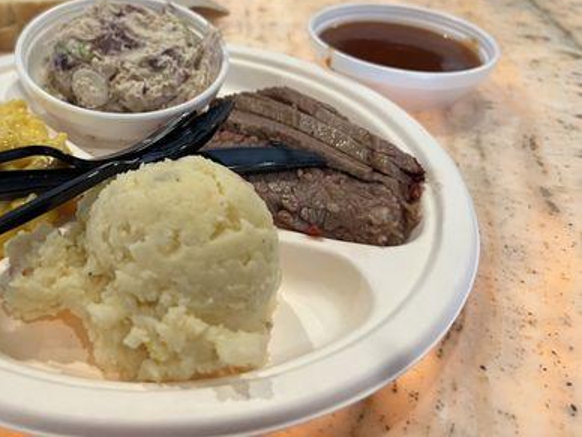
Comparing the mashed potato scoop at (159, 274) with the small white bowl at (96, 119), the object at greater depth is the small white bowl.
Comparing the black plastic fork at (62, 194) with the surface at (144, 42), the object at greater depth is the surface at (144, 42).
From the black plastic fork at (62, 194) to the small white bowl at (96, 119) it is 0.07 metres.
The camera's distance to the surface at (305, 269) comes out to 0.38 metres.
The depth at the surface at (134, 72) is 0.42 metres.
From the viewpoint of this photo, the surface at (153, 69) is 0.43 metres away.
